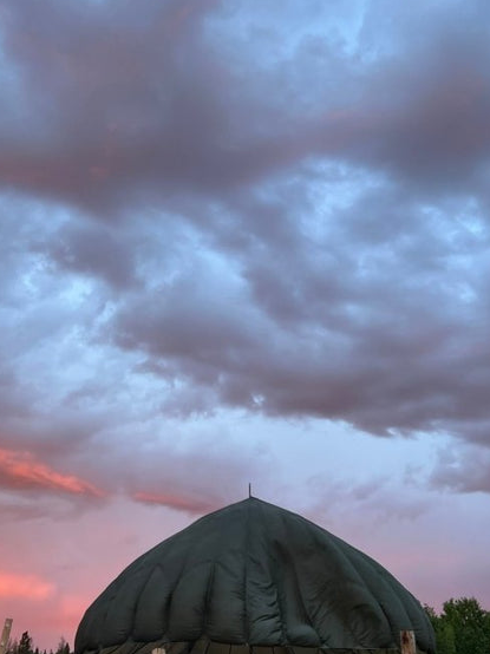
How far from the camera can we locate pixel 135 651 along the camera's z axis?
21.5 metres

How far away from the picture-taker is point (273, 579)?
19246 mm

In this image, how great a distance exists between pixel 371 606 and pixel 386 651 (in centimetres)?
513

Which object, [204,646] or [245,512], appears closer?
[245,512]

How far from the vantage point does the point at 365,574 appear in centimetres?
2056

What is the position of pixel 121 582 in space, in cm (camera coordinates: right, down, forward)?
(-283, 592, 2112)

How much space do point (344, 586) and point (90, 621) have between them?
6.04m

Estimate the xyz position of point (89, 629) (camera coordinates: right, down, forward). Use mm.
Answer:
(-3529, 6940, 21000)

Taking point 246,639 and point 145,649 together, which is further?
point 145,649

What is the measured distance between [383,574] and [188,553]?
4737 millimetres

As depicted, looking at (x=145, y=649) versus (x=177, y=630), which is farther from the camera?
(x=145, y=649)

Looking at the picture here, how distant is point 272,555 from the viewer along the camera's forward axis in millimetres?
19821

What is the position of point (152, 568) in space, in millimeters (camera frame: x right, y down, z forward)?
(-2025, 5398, 20323)

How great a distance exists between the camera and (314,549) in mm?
20101

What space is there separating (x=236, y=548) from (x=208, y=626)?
5.89 ft

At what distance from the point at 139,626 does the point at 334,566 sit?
4293 mm

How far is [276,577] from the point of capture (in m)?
19.4

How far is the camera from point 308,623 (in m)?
18.8

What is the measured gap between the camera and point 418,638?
2090cm

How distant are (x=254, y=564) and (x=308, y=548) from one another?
1450mm

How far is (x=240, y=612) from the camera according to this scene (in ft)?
60.3
